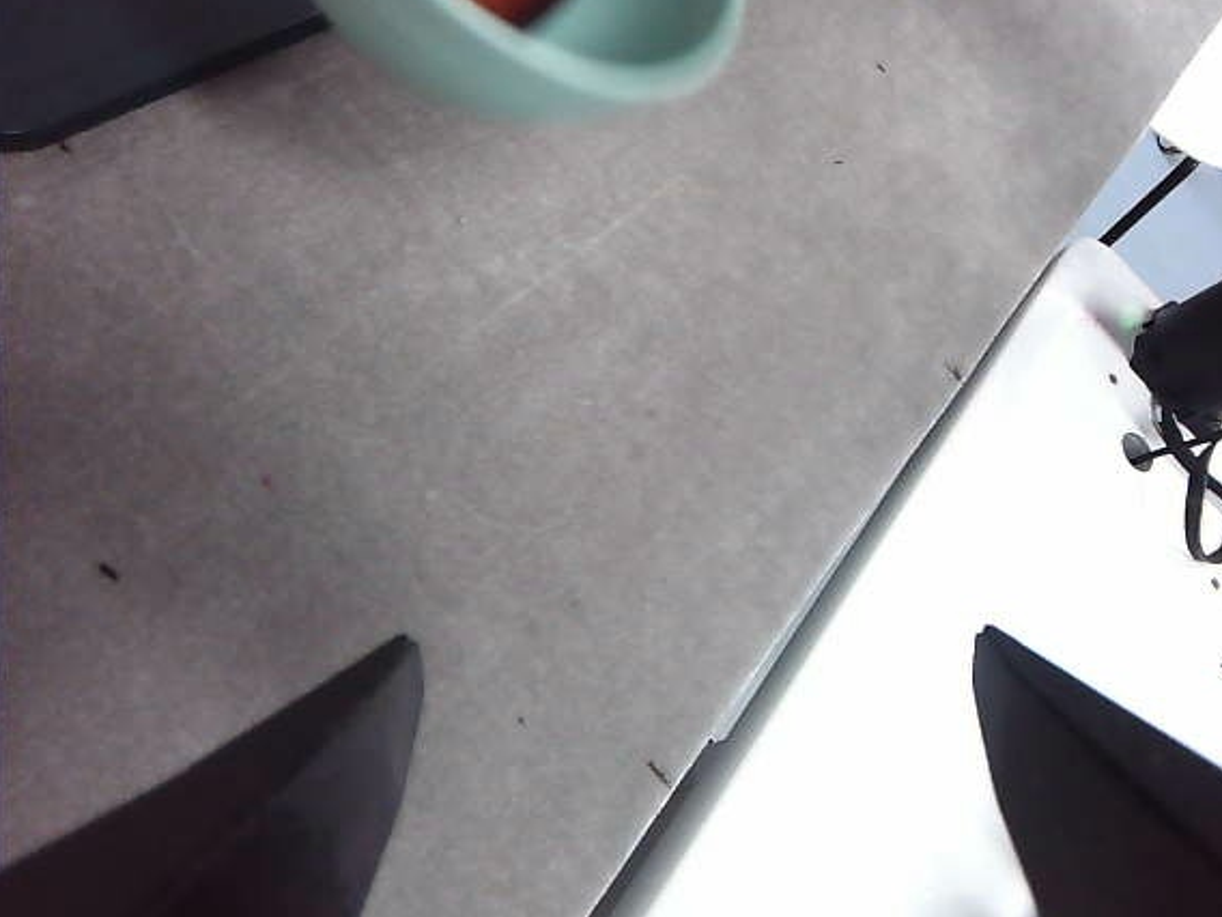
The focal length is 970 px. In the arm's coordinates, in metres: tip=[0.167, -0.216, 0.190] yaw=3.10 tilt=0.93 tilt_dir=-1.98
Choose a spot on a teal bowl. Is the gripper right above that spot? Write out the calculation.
Teal bowl: at (648, 24)
Spot straight below the gripper: (423, 810)
Gap right in the image ~ 0.024 m
Gap up in the image ~ 0.221 m
Image right, in the arm's axes = (cos(yaw), sin(yaw)) = (cos(3.10), sin(3.10)) = (-0.999, 0.042)
Image up, in the arm's axes = (-sin(yaw), cos(yaw)) = (-0.042, -0.999)
Move = gap right * image right + gap up * image up = 0.024 * (-0.999, 0.042) + 0.221 * (-0.042, -0.999) = (-0.033, -0.220) m
Goal = tip + move = (0.167, -0.216) + (-0.033, -0.220) = (0.134, -0.436) m
Distance to move = sqrt((-0.033)**2 + (-0.220)**2) = 0.222 m
Lined up (within 0.02 m)? 0.222 >= 0.02, so no
